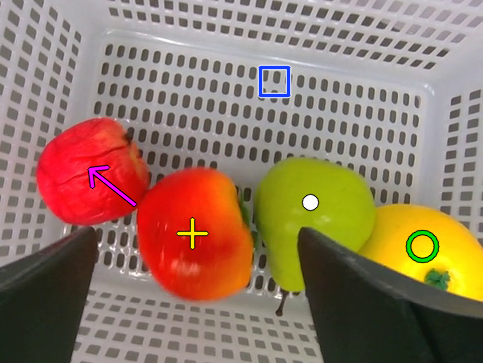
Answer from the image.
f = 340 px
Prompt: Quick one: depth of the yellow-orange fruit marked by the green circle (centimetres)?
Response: 18.6 cm

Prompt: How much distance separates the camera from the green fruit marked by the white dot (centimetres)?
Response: 19.1 cm

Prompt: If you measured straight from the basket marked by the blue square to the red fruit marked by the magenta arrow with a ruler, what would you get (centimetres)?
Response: 15.7 cm

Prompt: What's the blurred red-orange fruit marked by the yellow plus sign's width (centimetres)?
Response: 6.2 cm

